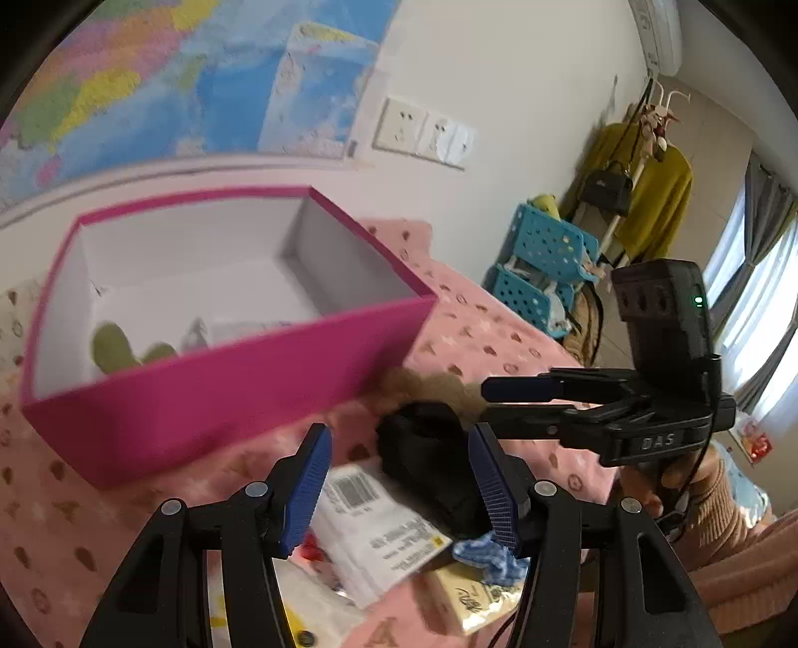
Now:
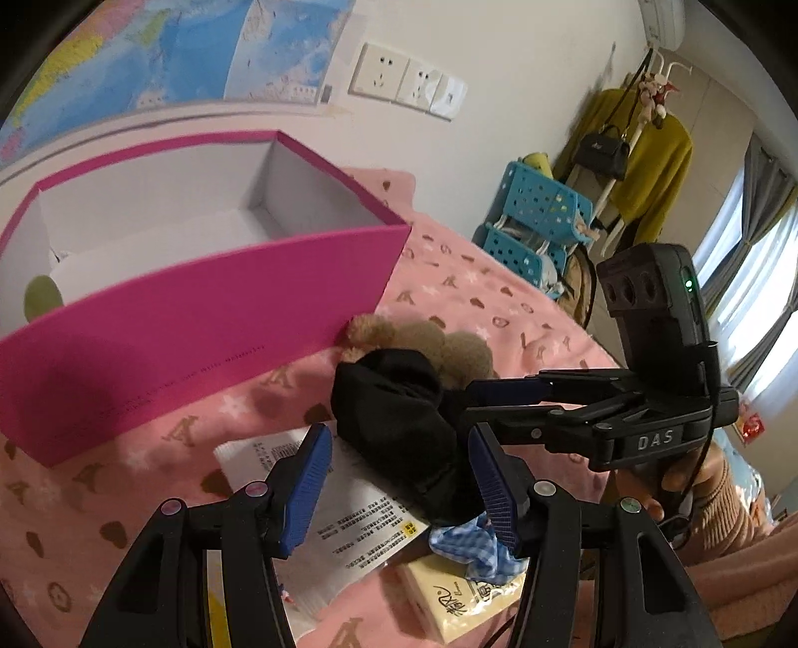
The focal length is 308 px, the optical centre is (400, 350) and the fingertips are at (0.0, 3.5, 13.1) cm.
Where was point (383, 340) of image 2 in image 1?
[411, 389]
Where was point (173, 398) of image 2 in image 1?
[233, 436]
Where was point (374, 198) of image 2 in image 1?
[403, 264]
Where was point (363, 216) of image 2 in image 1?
[394, 282]
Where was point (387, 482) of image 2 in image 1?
[420, 504]
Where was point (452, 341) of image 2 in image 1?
[469, 390]
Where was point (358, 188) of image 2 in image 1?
[388, 253]
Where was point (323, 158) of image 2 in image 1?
[352, 218]
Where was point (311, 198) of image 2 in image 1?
[345, 257]
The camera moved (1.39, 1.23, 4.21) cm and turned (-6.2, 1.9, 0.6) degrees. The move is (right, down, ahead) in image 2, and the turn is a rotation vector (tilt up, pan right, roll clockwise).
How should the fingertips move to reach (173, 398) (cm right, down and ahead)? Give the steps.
Same point in image 1: (233, 436)
Lens distortion: too large to triangulate
Depth ≈ 14.7 cm
Right of the camera ≈ -13.7 cm
Down from the camera ≈ 2.9 cm
Offset = (right, down, depth) − fingertips = (-13.7, 2.9, 14.7) − (0.0, 3.5, 13.1) = (-13.7, -0.6, 1.6) cm
Between the fingers? no
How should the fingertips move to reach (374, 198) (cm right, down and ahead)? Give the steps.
Same point in image 1: (403, 264)
Lens distortion: too large to triangulate
Depth ≈ 20.2 cm
Right of the camera ≈ -1.8 cm
Down from the camera ≈ -11.0 cm
Offset = (right, down, depth) − fingertips = (-1.8, -11.0, 20.2) − (0.0, 3.5, 13.1) = (-1.8, -14.5, 7.1) cm
Between the fingers? no
